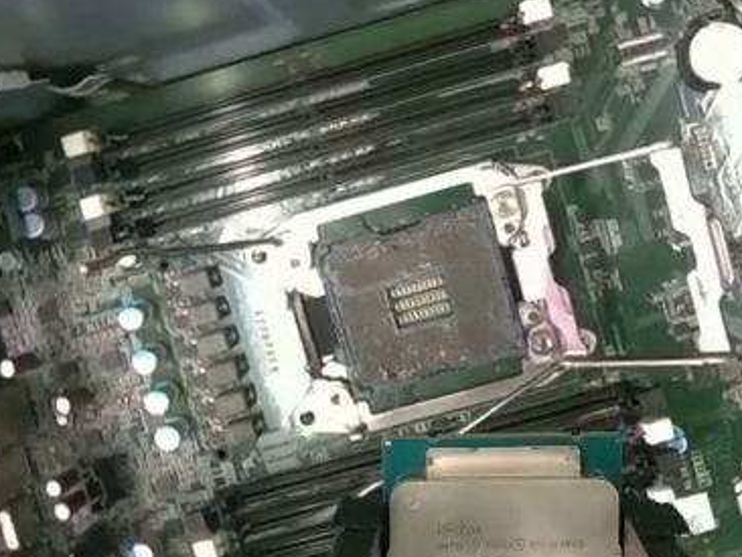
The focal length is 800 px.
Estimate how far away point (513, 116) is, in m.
0.261
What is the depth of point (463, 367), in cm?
26.4
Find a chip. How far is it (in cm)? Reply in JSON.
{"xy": [420, 294], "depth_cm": 26.2}
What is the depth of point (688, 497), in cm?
26.9
